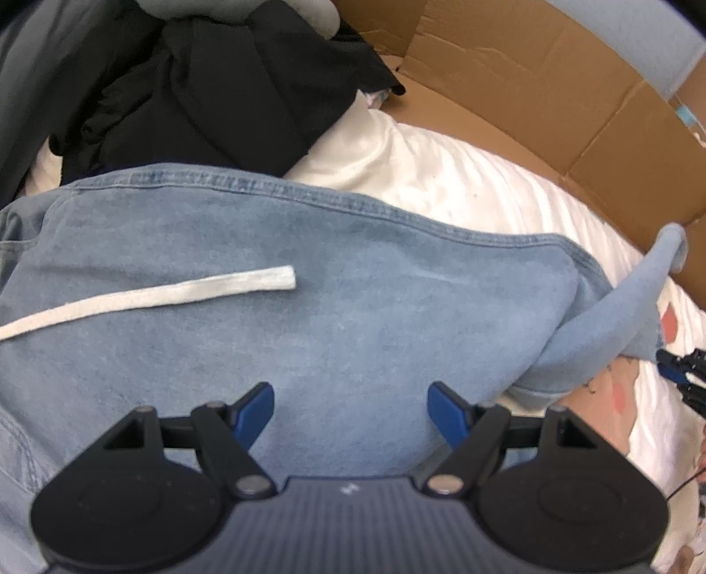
larger camera distance the surface at (527,152) or the surface at (211,357):
The surface at (527,152)
the surface at (313,205) z distance from camera:
0.215 m
depth reading for the white drawstring at (155,296):
0.176 m
depth at the white sheet at (441,177):
0.278 m
viewer distance to the jeans at (309,318):
0.199 m
